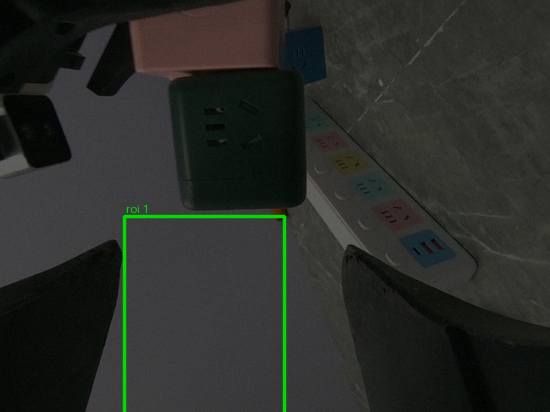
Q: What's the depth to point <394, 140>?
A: Around 36.3 centimetres.
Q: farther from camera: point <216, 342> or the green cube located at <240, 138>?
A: That would be point <216, 342>.
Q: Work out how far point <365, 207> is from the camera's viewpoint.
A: Point <365, 207> sits about 34.9 centimetres away.
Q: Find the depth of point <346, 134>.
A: Its depth is about 44.2 centimetres.
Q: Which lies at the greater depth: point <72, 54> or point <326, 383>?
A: That's point <326, 383>.
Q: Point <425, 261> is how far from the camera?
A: Its depth is about 30.5 centimetres.
